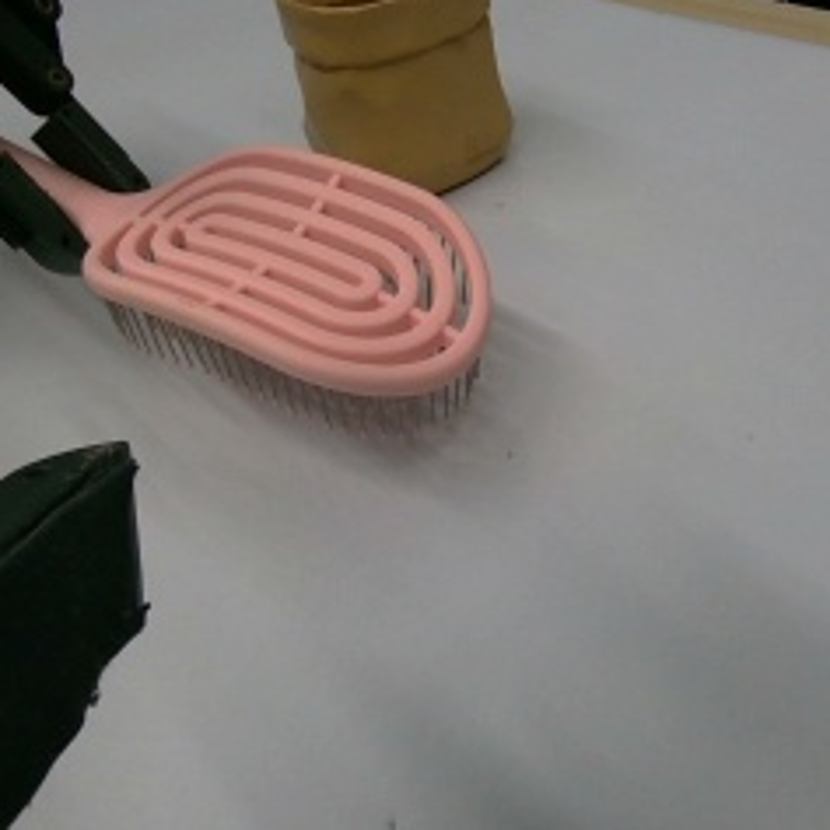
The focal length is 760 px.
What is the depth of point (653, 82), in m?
0.36
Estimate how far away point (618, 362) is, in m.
0.23
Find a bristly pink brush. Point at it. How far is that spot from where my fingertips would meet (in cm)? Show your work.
Where the fingertips would meet: pixel (489, 454), depth ≈ 11.2 cm
Bristly pink brush: pixel (285, 271), depth ≈ 20.3 cm
Forward = object depth - fingertip depth = 20.3 - 11.2 = 9.1 cm
Right of the fingertips ≈ -4.7 cm
Down from the fingertips ≈ -4.3 cm
Distance = √(forward² + right² + down²) = √(9.1² + (-4.7)² + (-4.3)²) = 11.1 cm
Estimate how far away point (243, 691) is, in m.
0.17
